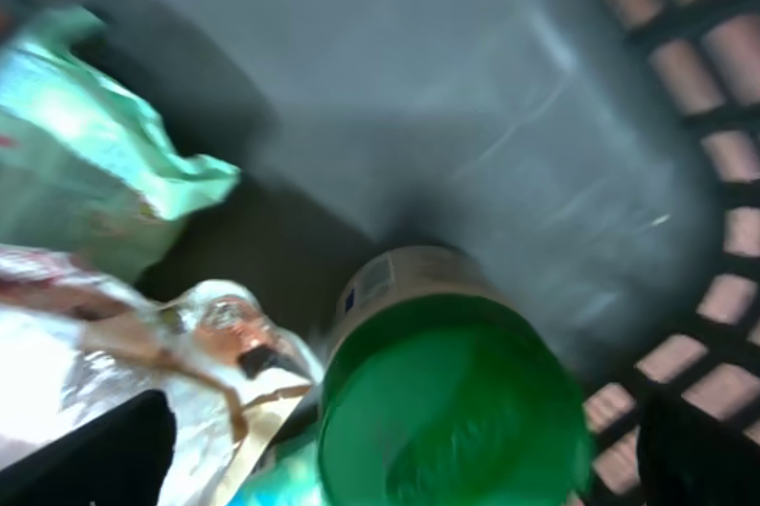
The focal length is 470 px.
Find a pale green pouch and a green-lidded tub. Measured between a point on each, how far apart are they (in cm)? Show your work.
Pale green pouch: at (53, 137), depth ≈ 13.9 cm
Green-lidded tub: at (454, 416), depth ≈ 10.4 cm
Difference across the image ≈ 13.5 cm
Depth difference = 13.9 - 10.4 = 3.5 cm
Total distance = sqrt(difference across the image^2 + depth difference^2) = sqrt(13.5^2 + 3.5^2) = 13.9 cm
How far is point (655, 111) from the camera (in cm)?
16.5
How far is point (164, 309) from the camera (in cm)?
14.6
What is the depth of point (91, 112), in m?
0.133
